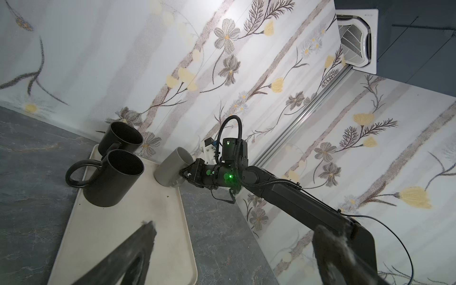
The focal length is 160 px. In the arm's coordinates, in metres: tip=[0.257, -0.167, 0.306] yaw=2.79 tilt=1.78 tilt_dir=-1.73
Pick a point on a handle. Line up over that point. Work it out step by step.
Handle: at (87, 162)
Spot straight below the gripper: below the picture
Gap right in the picture ≈ -0.187 m
Gap up in the picture ≈ 0.223 m
Picture right, in the arm's axes = (cos(yaw), sin(yaw)) = (cos(2.79), sin(2.79)) = (-0.939, 0.344)
Picture up, in the arm's axes = (-sin(yaw), cos(yaw)) = (-0.344, -0.939)
Move = gap right × picture right + gap up × picture up = -0.187 × (-0.939, 0.344) + 0.223 × (-0.344, -0.939) = (0.099, -0.274) m
Target = tip + move = (0.257, -0.167) + (0.099, -0.274) = (0.356, -0.441) m
Distance to move = √(0.099² + (-0.274)²) = 0.291 m
Lined up before the move (within 0.02 m)? 0.291 ≥ 0.02, so no
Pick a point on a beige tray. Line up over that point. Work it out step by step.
Beige tray: at (98, 228)
Spot straight below the gripper: below the picture
Gap right in the picture ≈ -0.091 m
Gap up in the picture ≈ 0.203 m
Picture right, in the arm's axes = (cos(yaw), sin(yaw)) = (cos(2.79), sin(2.79)) = (-0.939, 0.344)
Picture up, in the arm's axes = (-sin(yaw), cos(yaw)) = (-0.344, -0.939)
Move = gap right × picture right + gap up × picture up = -0.091 × (-0.939, 0.344) + 0.203 × (-0.344, -0.939) = (0.016, -0.222) m
Target = tip + move = (0.257, -0.167) + (0.016, -0.222) = (0.273, -0.389) m
Distance to move = √(0.016² + (-0.222)²) = 0.223 m
Lined up before the move (within 0.02 m)? 0.223 ≥ 0.02, so no
